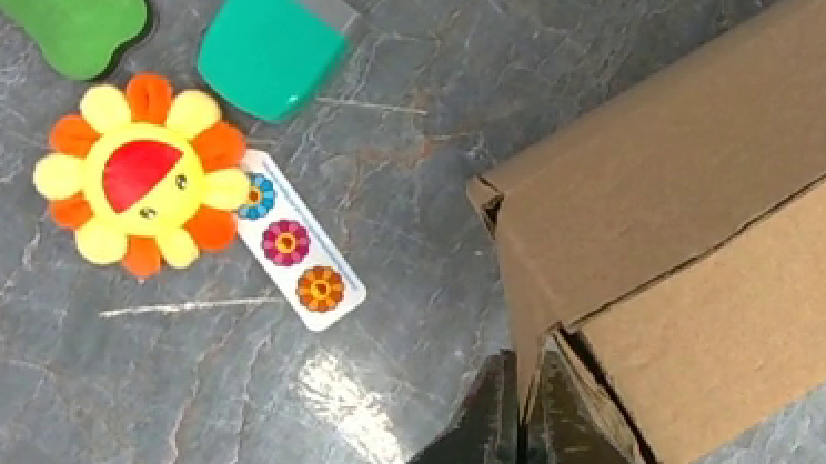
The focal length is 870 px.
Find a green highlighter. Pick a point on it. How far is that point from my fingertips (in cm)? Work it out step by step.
Where the fingertips would meet: pixel (524, 360), depth ≈ 14.9 cm
Green highlighter: pixel (283, 32), depth ≈ 30.4 cm
Forward = object depth - fingertip depth = 30.4 - 14.9 = 15.5 cm
Right of the fingertips ≈ -8.6 cm
Down from the fingertips ≈ -9.5 cm
Total distance = √(forward² + right² + down²) = √(15.5² + (-8.6)² + (-9.5)²) = 20.1 cm
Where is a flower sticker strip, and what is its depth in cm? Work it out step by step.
Position in the image: (283, 236)
Opposite edges: (249, 189), (342, 316)
Apparent size = √((342 - 249)² + (316 - 189)²) = 157 px
Physical size ≈ 5.9 cm
Distance from the camera = focal length × physical size / apparent size = 870 × 5.9 / 157 = 32.7 cm
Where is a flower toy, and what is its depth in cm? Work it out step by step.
Position in the image: (138, 176)
Opposite edges: (84, 96), (205, 250)
Apparent size = √((205 - 84)² + (250 - 96)²) = 196 px
Physical size ≈ 6.6 cm
Distance from the camera = focal length × physical size / apparent size = 870 × 6.6 / 196 = 29.3 cm
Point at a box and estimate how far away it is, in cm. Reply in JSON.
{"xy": [811, 183], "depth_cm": 15.0}
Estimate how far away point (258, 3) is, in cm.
30.3
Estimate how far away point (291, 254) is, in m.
0.33
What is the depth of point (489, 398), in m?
0.11
